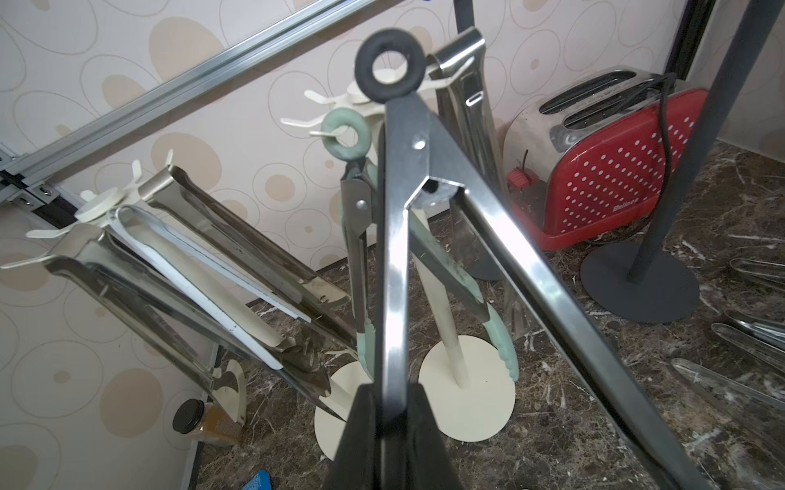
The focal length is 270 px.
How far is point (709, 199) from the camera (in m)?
0.468
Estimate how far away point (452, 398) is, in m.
0.400
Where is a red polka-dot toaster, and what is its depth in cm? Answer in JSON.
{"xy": [584, 160], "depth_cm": 38.4}
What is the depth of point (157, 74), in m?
0.404
